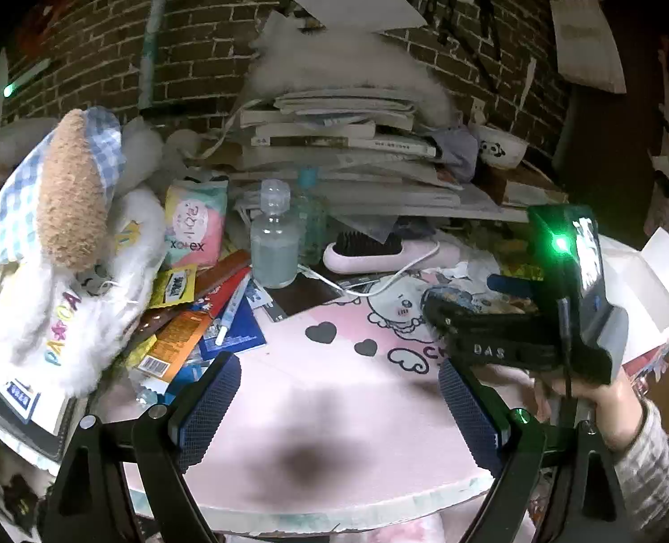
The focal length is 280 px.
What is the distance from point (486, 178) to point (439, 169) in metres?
0.088

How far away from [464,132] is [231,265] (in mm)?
395

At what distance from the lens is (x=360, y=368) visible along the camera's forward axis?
22.1 cm

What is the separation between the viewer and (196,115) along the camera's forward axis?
51.1 centimetres

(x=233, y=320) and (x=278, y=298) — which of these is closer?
(x=233, y=320)

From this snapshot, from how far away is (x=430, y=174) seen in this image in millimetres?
350

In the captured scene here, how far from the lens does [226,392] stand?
0.300 ft

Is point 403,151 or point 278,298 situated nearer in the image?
point 278,298

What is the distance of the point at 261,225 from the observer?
0.803 ft

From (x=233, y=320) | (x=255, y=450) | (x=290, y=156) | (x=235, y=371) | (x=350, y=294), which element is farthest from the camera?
(x=290, y=156)

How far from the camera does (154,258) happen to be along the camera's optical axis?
19.0 cm

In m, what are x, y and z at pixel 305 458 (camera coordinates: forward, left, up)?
(0.153, 0.020, -0.125)

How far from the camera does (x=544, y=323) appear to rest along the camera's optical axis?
14.4cm

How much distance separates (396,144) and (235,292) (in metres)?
0.279

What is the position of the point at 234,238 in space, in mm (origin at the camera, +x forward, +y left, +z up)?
(312, 120, 40)

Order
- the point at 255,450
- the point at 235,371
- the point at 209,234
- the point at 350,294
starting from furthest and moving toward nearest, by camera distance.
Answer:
the point at 350,294 → the point at 209,234 → the point at 255,450 → the point at 235,371

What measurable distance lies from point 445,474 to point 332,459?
0.086 m

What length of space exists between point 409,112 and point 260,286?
0.299 metres

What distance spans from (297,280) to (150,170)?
0.667 ft

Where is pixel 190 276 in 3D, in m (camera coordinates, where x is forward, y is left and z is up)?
(0.236, 0.137, -0.003)

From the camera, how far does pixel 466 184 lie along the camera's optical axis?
1.353 ft

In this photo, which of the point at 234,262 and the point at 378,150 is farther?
the point at 378,150

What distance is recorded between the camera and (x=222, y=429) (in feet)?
0.518
